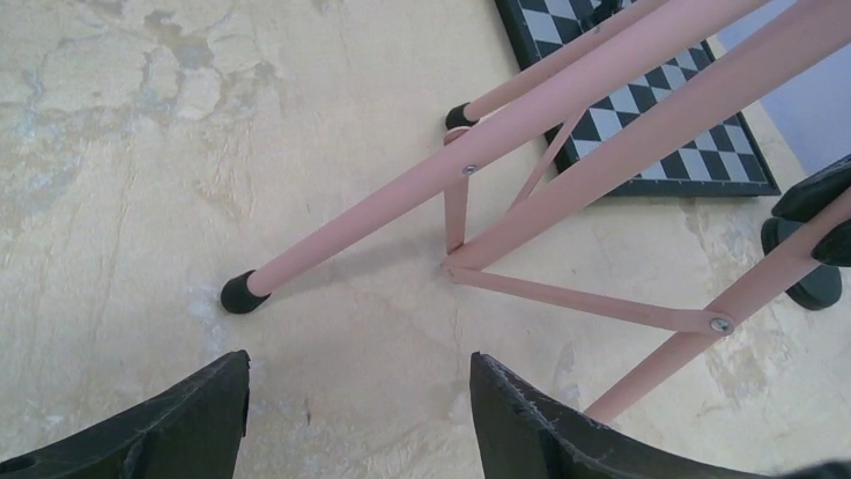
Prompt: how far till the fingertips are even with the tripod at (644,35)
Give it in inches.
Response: Something like 3.2 inches.

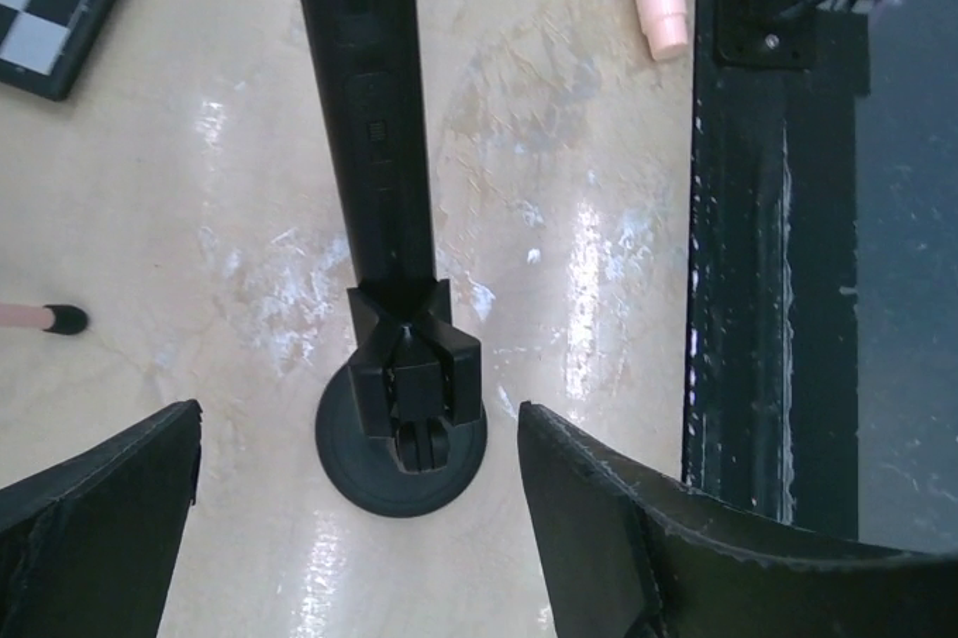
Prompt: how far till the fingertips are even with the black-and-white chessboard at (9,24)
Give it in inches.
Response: Something like 13.3 inches.

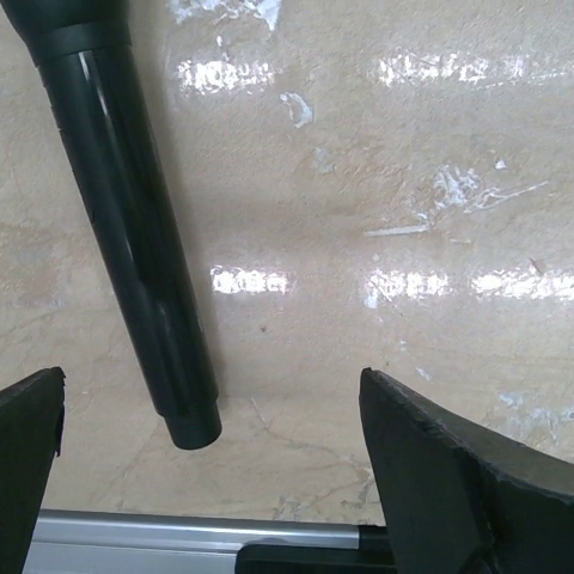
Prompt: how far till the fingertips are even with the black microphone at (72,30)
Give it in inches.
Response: Something like 3.8 inches.

